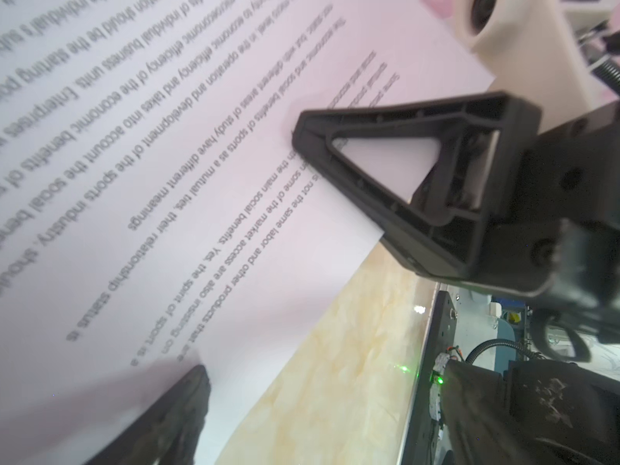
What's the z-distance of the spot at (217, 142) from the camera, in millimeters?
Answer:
96 mm.
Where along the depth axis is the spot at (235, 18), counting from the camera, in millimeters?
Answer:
99 mm.
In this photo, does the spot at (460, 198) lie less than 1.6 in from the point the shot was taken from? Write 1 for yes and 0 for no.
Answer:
0
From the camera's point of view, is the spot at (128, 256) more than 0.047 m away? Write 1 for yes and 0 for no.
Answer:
1
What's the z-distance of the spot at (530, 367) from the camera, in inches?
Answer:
9.0 in.
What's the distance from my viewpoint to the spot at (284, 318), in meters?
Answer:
0.105 m.
